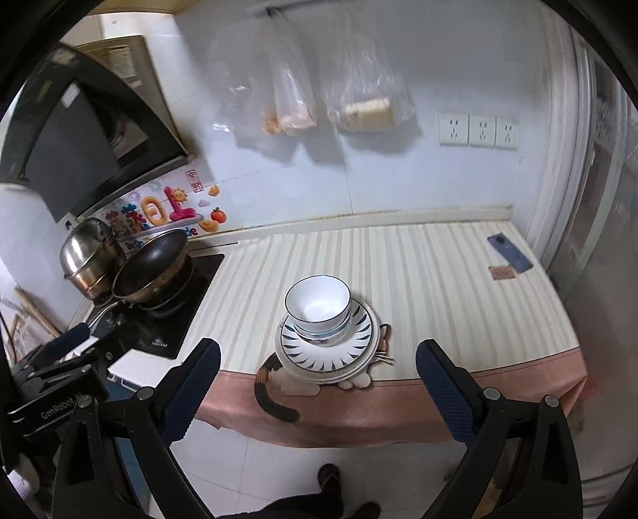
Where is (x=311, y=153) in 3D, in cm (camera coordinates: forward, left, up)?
(60.4, 1.9, 30.6)

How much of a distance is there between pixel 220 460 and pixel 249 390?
3.138ft

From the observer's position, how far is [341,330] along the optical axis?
1.366 ft

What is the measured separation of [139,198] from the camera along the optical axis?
734mm

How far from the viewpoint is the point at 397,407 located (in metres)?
0.369

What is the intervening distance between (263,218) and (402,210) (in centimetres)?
43.7

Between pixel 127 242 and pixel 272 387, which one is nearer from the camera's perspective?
pixel 272 387

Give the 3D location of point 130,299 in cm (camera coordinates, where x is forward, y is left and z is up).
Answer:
(53.3, 51.9, -8.3)

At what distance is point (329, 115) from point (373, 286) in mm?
414

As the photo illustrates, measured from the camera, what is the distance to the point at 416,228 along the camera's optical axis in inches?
27.25

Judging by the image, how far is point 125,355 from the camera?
1.823ft

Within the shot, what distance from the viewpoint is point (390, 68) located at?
0.366 meters

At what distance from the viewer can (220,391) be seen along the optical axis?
45.1cm

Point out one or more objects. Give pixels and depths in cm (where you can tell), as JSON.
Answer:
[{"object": "striped counter", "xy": [439, 294], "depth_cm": 51.4}, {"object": "wok", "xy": [154, 271]}, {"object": "bowls", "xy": [319, 304], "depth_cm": 45.1}, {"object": "steel pot", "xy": [90, 256]}, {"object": "phone", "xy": [509, 252], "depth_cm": 53.8}, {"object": "small card", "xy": [503, 272], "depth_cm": 50.6}]

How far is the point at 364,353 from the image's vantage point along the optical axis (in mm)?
423

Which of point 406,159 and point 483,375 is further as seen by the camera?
point 406,159

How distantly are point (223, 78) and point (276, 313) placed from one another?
24.26 inches

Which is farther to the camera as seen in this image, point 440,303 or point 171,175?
point 171,175
